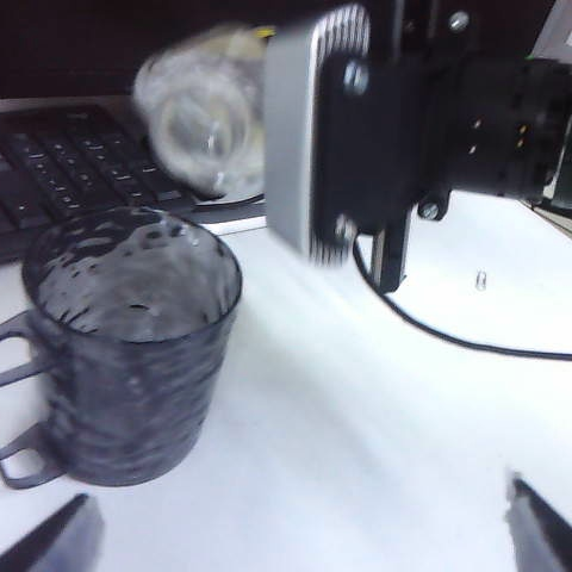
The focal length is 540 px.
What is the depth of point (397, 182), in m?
0.184
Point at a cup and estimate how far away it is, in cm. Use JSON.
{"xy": [130, 346], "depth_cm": 17.8}
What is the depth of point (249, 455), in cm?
26.5
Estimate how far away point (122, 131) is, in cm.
39.4
